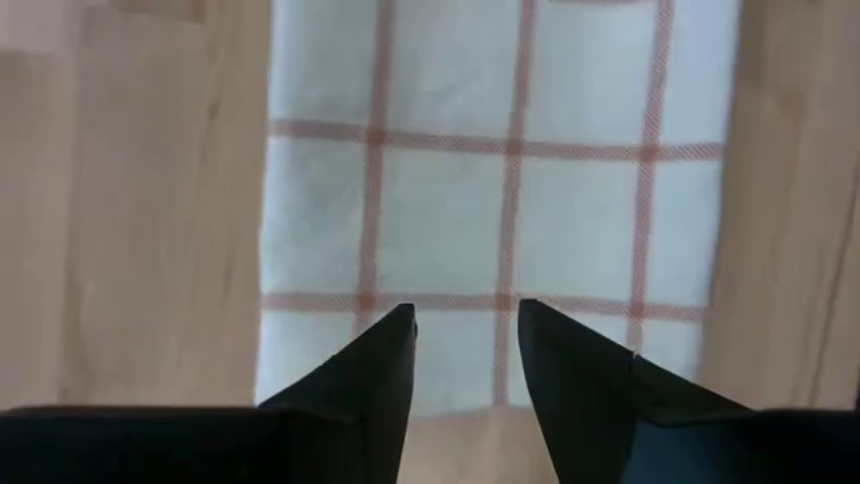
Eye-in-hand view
Prompt: Is the towel seen at <497, 217> leftward or rightward of the gripper?
Response: right

Prompt: How far away from the viewer does the towel seen at <497, 217> sit in m? Leave out the unit.
Response: 0.19

